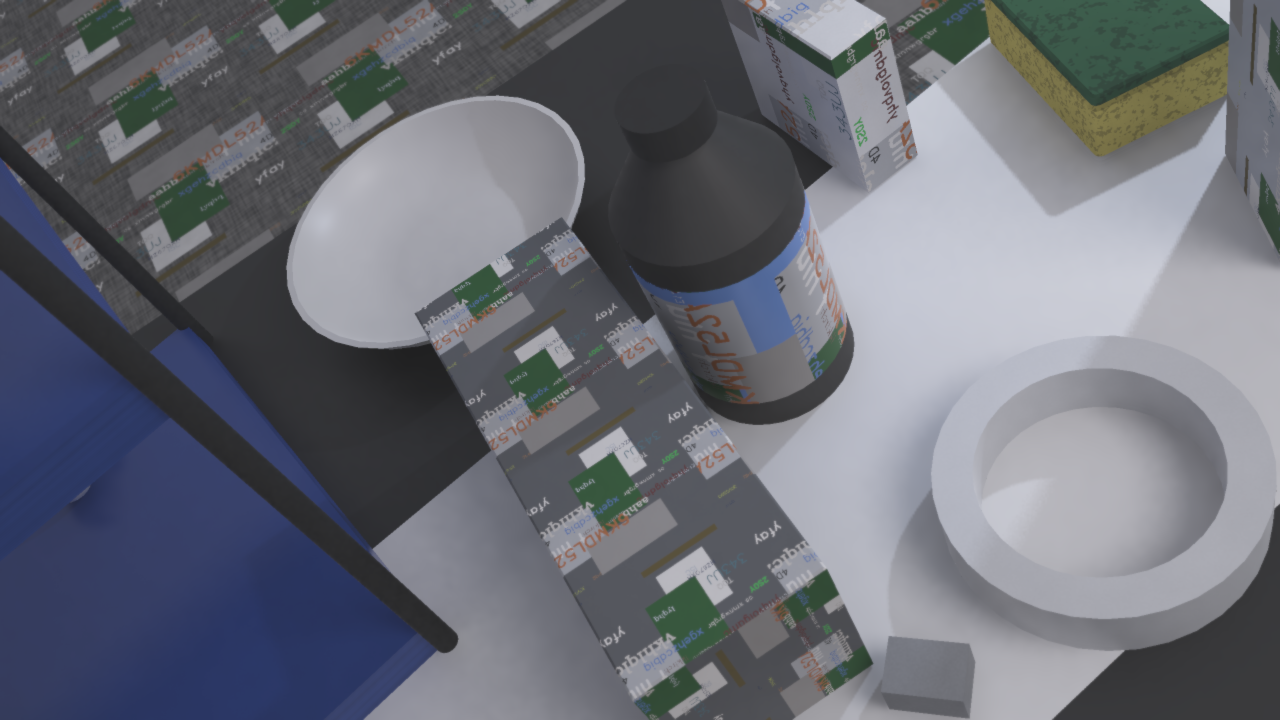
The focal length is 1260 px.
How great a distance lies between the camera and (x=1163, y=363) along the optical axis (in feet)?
1.353

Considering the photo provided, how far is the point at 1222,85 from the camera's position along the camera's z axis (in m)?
0.490

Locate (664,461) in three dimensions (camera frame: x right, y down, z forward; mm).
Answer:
(8, 32, 397)

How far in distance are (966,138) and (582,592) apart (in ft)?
0.884

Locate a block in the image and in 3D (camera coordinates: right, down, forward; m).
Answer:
(928, 676), at (0.089, 0.097, 0.388)

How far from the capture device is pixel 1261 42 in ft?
1.321

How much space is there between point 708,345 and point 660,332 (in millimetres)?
83

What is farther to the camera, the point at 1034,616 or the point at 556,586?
the point at 556,586

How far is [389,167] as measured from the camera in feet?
2.031

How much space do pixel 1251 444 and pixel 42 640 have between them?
460 mm

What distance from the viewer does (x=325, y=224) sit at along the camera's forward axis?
1.982 ft

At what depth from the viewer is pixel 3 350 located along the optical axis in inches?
14.26

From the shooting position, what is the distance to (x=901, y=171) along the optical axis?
1.741ft

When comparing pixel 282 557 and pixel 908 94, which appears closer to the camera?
pixel 282 557

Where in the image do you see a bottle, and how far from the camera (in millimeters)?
(727, 251), 403 millimeters

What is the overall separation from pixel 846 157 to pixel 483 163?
18.4cm

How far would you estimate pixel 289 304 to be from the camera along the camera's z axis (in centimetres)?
61.3

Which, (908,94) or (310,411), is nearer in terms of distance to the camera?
(310,411)

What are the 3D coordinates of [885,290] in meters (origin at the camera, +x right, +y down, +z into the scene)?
(0.097, -0.027, 0.498)
